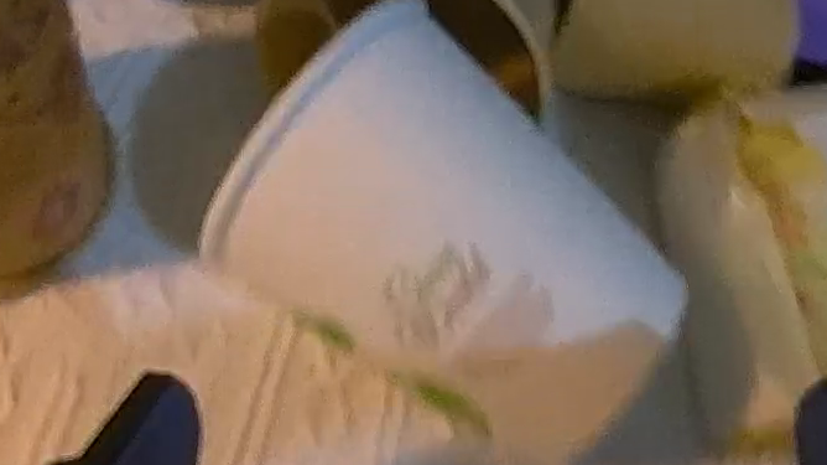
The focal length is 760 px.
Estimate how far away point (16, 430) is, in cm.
13.3
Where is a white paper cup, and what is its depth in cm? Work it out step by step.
Position in the image: (396, 200)
Endpoints: (279, 96), (608, 425)
Size in pixels = √((608 - 279)² + (425 - 96)²) = 465 px
True size ≈ 8.4 cm
Distance = focal length × true size / size in pixels = 760 × 8.4 / 465 = 13.7 cm
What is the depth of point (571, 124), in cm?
23.5
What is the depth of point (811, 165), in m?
0.167
